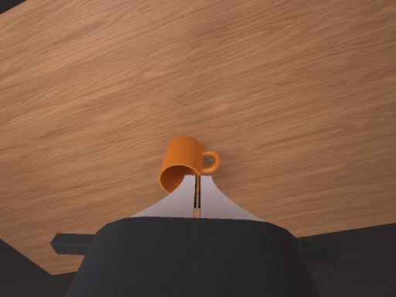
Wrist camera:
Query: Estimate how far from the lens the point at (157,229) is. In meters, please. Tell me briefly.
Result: Looking through the camera, the point at (157,229) is about 0.074 m away.
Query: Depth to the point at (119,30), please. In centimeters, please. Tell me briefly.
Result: In this image, the depth of the point at (119,30) is roughly 33.2 cm.
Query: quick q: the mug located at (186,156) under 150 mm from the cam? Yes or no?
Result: no
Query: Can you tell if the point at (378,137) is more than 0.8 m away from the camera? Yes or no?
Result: no
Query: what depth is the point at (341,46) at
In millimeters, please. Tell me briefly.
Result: The point at (341,46) is at a depth of 331 mm.
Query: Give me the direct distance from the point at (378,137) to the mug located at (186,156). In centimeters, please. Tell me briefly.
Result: The distance of the point at (378,137) from the mug located at (186,156) is about 39.7 cm.
